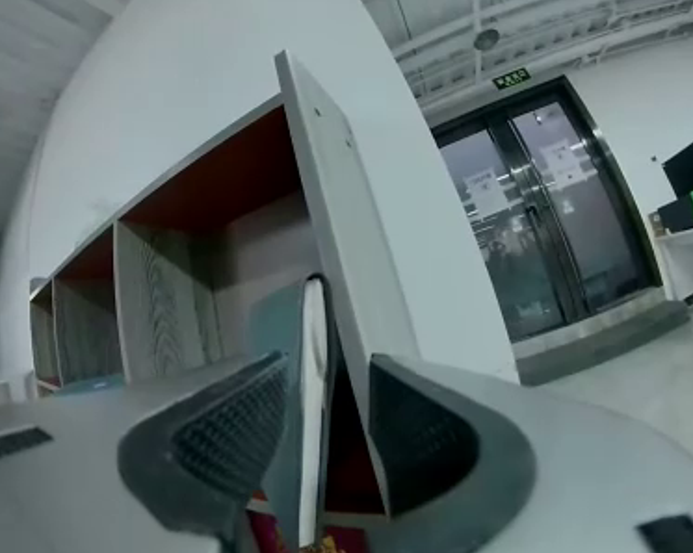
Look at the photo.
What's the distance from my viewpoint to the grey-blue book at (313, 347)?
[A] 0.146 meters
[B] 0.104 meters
A
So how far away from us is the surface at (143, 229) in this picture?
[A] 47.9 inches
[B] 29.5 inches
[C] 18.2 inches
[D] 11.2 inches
D
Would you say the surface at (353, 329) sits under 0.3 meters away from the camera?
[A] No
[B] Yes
B
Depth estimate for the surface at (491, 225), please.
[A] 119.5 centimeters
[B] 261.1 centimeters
B
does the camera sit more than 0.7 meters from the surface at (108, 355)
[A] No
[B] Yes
A
